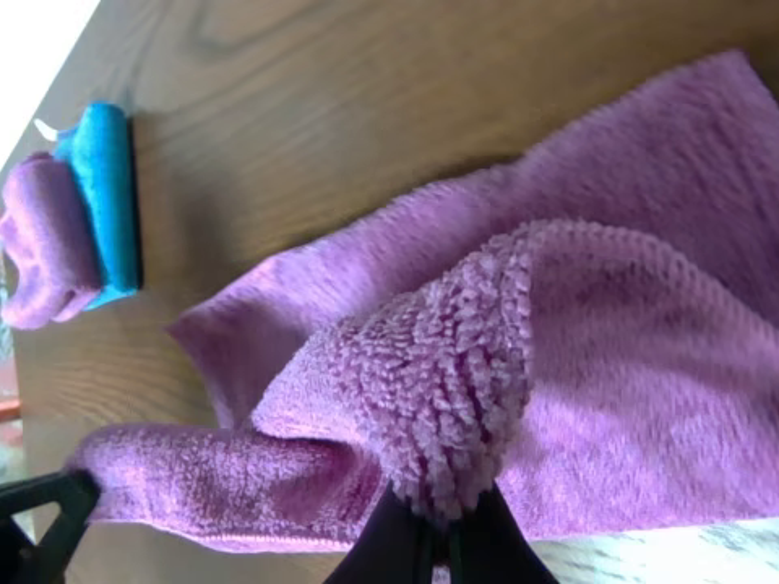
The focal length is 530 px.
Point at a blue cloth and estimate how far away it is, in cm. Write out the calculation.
Location: (93, 148)
Edge pixels: (86, 109), (113, 298)
Apparent size = sqrt((113 - 86)^2 + (298 - 109)^2) = 191 px
Actual size: about 14.0 cm
Distance from the camera = focal length * actual size / apparent size = 530 * 14.0 / 191 = 38.8 cm
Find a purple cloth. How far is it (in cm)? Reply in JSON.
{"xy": [620, 357], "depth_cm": 13.1}
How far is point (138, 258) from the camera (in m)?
0.40
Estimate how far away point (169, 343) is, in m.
0.37
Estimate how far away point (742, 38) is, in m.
0.12
